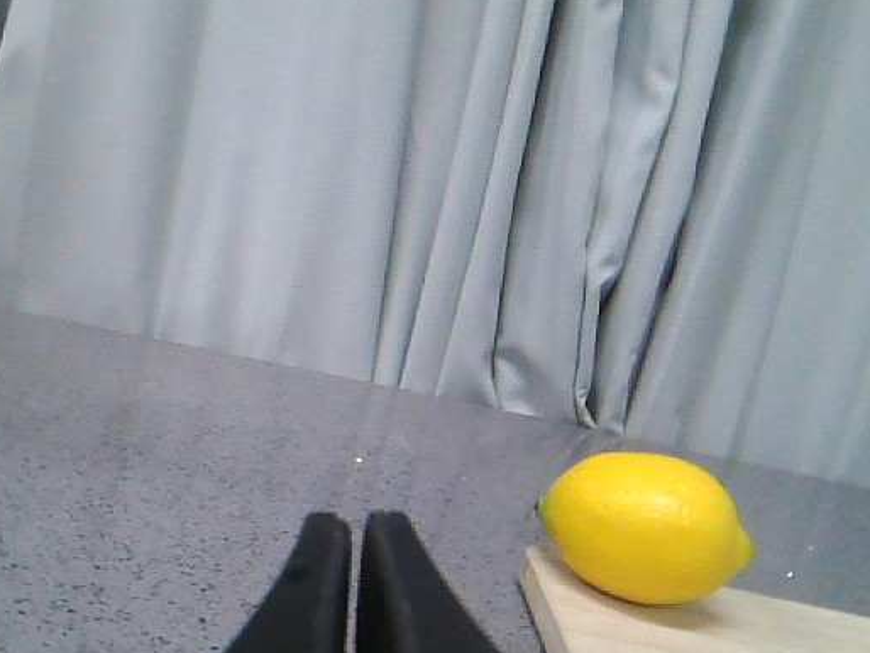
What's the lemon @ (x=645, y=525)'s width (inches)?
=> 3.0 inches
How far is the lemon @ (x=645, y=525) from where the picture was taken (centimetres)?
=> 35.8 centimetres
